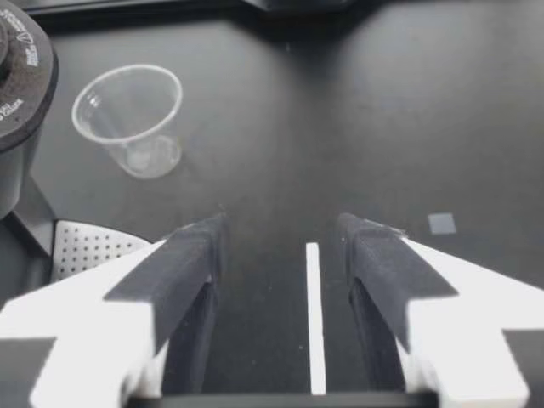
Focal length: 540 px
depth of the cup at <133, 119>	50 cm.
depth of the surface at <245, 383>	37 cm.
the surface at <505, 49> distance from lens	54 cm.
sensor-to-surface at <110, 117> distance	48 cm.
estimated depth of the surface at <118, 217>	46 cm.
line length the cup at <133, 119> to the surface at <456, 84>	30 cm.
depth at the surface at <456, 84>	51 cm.
